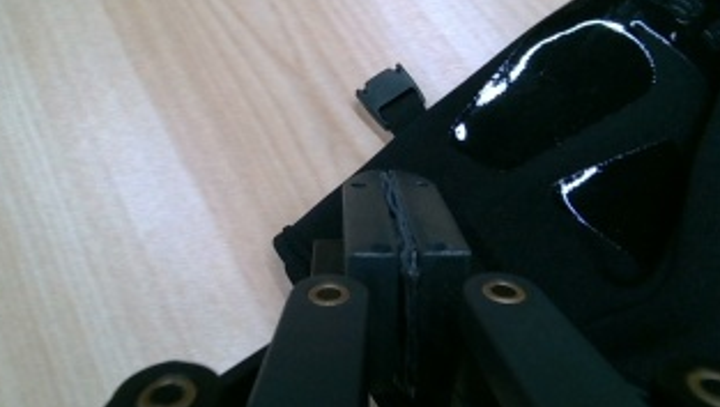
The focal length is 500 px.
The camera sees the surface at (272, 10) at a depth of 140 millimeters.
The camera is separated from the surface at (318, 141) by 126 millimeters.
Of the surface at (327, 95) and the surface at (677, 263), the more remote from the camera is the surface at (327, 95).
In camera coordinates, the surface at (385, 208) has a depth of 89 millimeters.
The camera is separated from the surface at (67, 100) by 136 millimeters.
